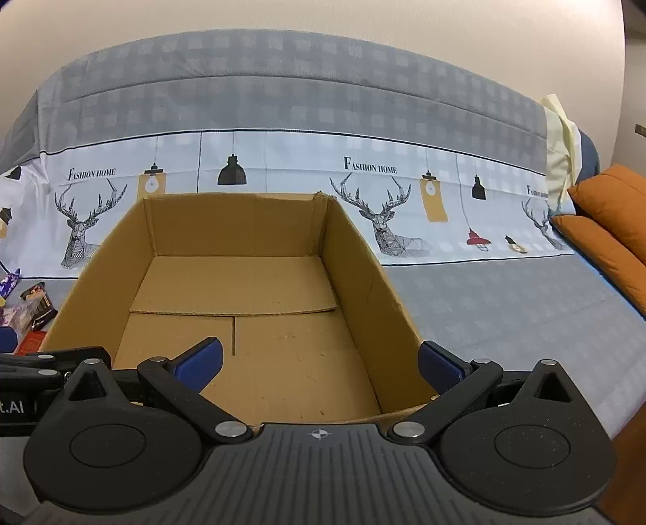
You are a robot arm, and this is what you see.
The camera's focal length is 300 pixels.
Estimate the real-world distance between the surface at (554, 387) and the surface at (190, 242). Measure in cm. About 45.9 cm, straight-line.
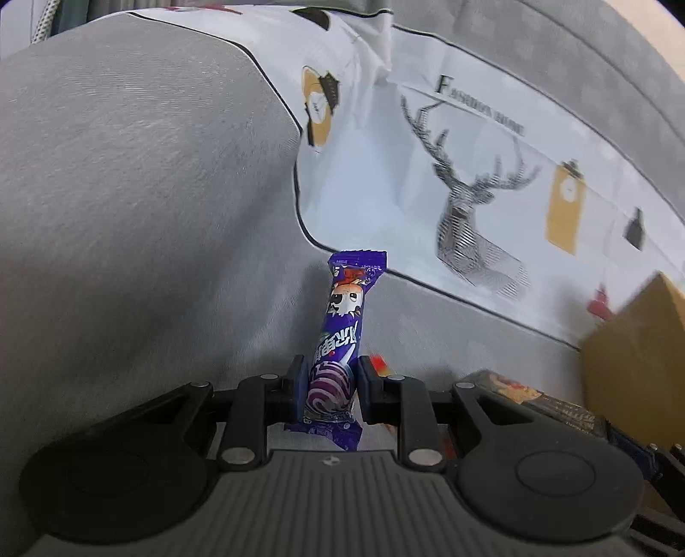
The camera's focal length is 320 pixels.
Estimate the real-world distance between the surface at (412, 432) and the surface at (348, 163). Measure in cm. About 28.4 cm, straight-line.
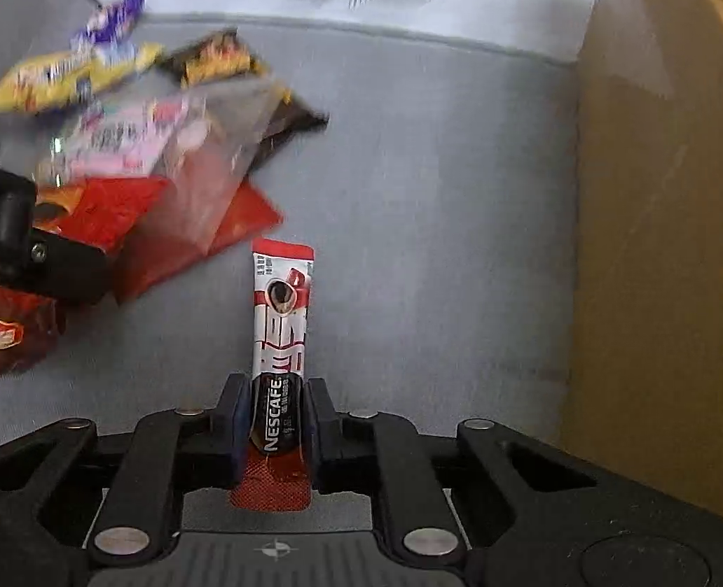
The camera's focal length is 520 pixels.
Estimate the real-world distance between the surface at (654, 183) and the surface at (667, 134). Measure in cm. About 1.7 cm, straight-line.
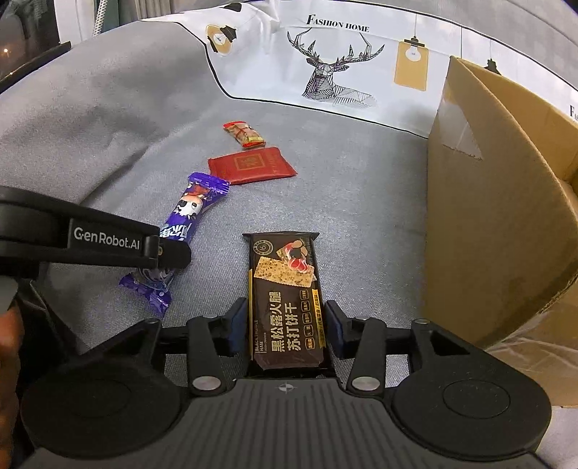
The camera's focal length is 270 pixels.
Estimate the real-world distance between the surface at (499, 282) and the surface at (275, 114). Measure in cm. About 35.5 cm, straight-line.
